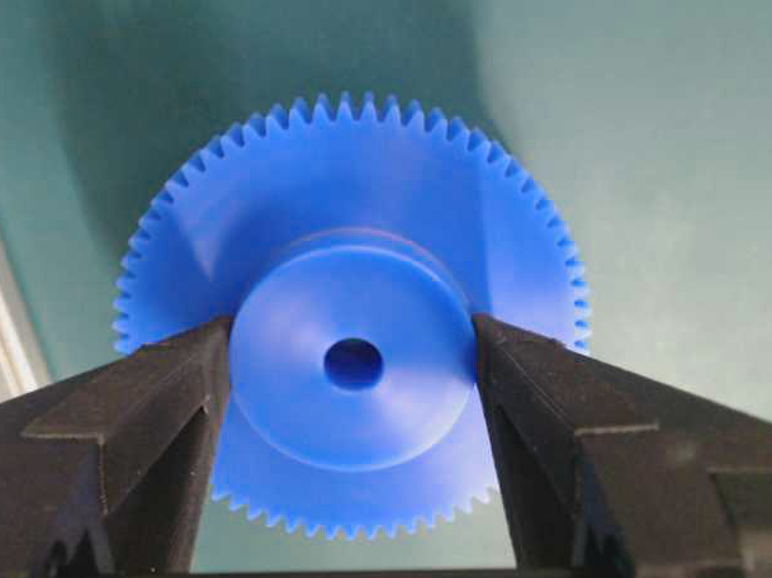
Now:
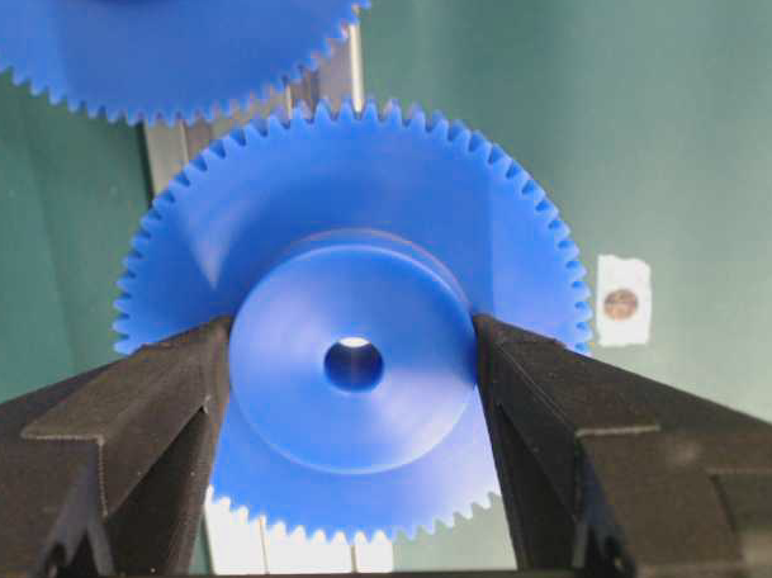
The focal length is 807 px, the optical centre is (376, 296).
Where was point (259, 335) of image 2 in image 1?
moved
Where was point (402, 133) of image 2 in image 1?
moved
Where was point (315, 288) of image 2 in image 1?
moved
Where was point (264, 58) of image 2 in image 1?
out of view
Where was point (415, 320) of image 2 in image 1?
moved
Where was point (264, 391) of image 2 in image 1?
moved
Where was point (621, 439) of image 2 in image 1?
on the gripper
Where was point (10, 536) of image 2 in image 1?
on the gripper
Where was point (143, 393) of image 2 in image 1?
on the gripper
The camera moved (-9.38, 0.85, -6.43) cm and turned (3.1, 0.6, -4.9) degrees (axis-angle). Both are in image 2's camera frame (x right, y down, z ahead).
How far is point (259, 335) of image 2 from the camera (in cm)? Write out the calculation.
Same point in image 1: it moved, so can't triangulate
Depth by eye: about 14.3 cm
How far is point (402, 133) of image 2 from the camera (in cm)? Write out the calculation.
Same point in image 1: it moved, so can't triangulate
Depth by eye: about 14.7 cm
